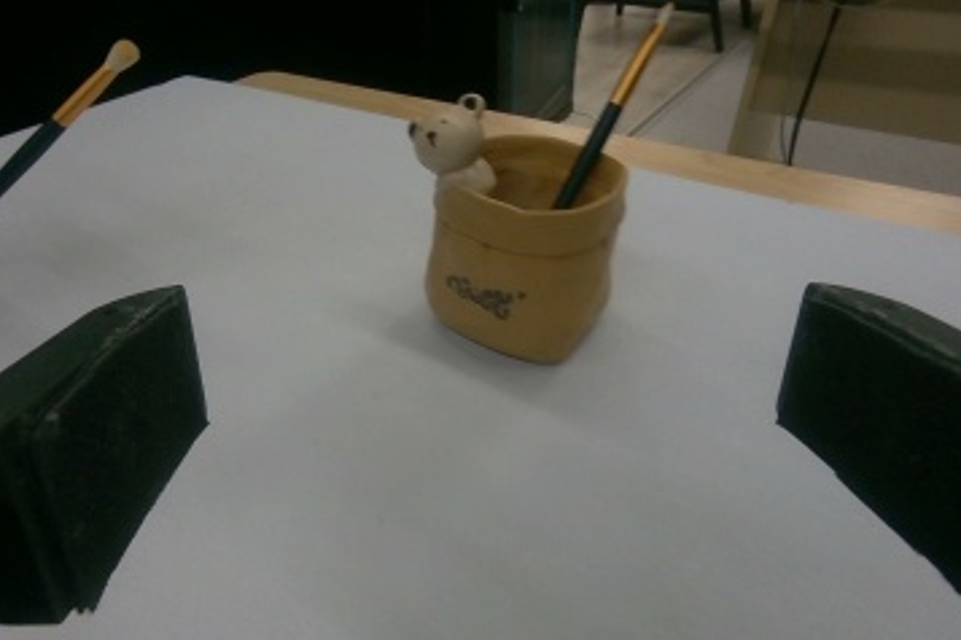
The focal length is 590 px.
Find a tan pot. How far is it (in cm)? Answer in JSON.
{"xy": [518, 267], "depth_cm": 23.0}
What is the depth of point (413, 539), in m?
0.197
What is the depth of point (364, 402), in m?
0.248
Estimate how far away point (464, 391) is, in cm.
25.0
